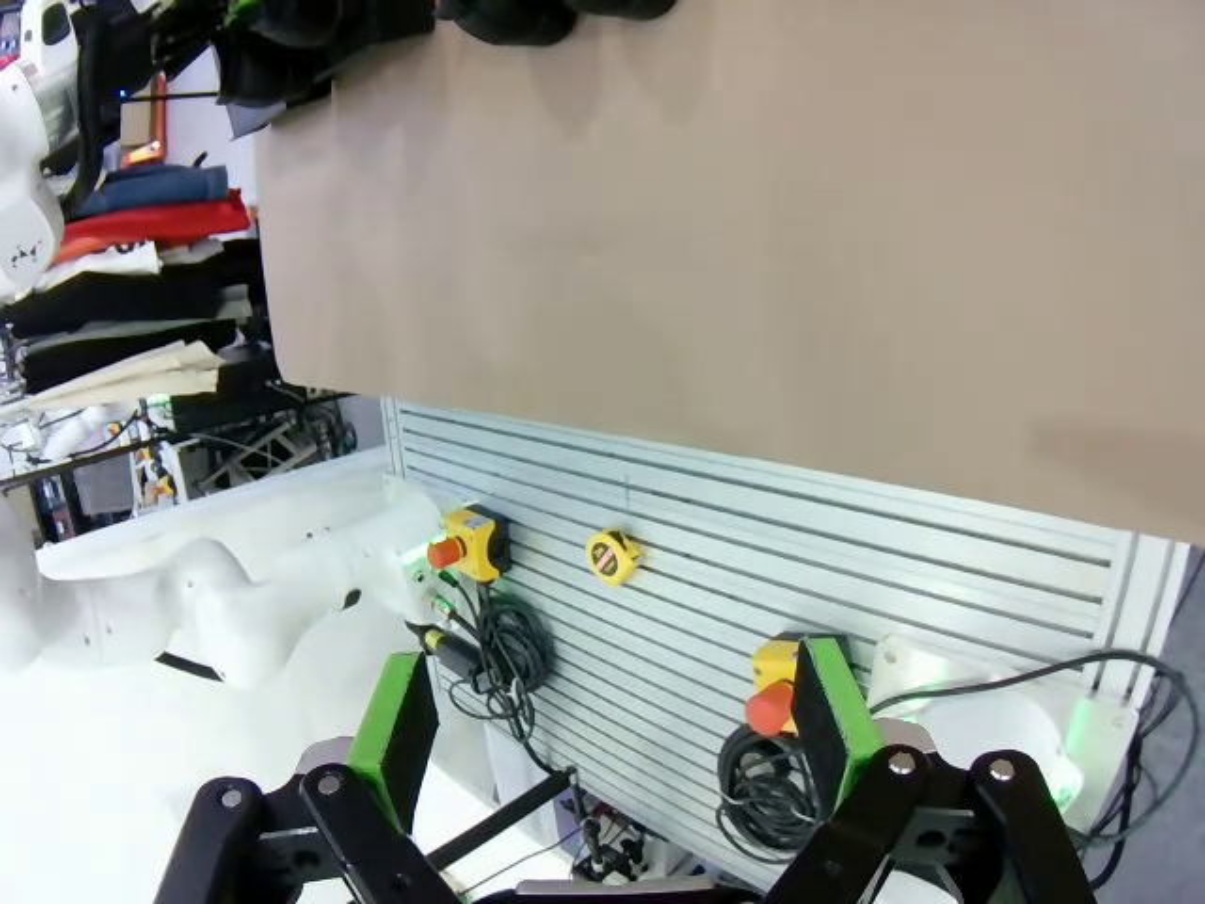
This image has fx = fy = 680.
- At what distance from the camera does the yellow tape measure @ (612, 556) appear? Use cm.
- 73.8 centimetres
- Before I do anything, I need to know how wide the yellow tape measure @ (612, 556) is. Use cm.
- 6.1 centimetres
